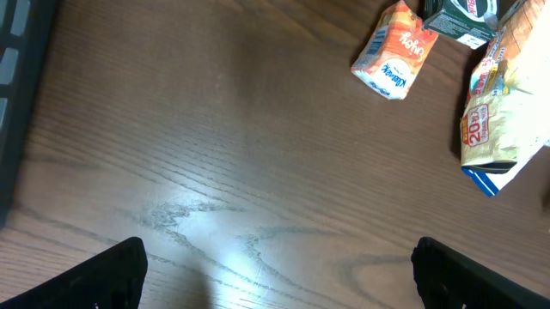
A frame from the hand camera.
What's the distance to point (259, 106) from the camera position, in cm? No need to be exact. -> It's roughly 27 centimeters from the lens.
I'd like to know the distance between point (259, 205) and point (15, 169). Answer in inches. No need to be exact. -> Estimated: 9 inches.
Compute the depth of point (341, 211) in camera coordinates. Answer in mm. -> Point (341, 211) sits about 300 millimeters away.
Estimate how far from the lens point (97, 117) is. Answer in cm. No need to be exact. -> It's 26 centimeters away.
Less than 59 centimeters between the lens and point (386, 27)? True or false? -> true
